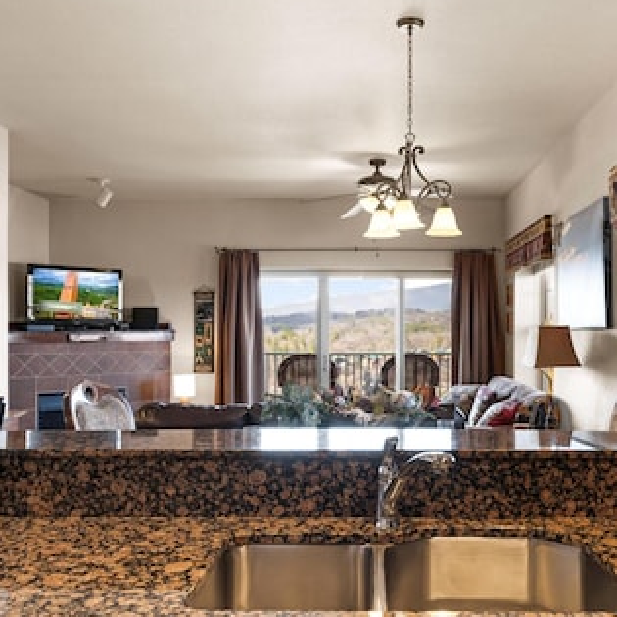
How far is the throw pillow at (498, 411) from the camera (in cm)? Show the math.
Edges: (476, 425), (520, 402)
True size ≈ 32.9 cm
Size in pixels = √((520 - 476)² + (425 - 402)²) = 50 px
Focal length ≈ 800 px
Distance from the camera = focal length × true size / size in pixels = 800 × 32.9 / 50 = 526.4 cm
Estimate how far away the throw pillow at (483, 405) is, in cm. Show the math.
Edges: (495, 392), (467, 425)
True size ≈ 33.0 cm
Size in pixels = √((495 - 467)² + (425 - 392)²) = 43 px
Distance from the camera = focal length × true size / size in pixels = 800 × 33.0 / 43 = 614.0 cm
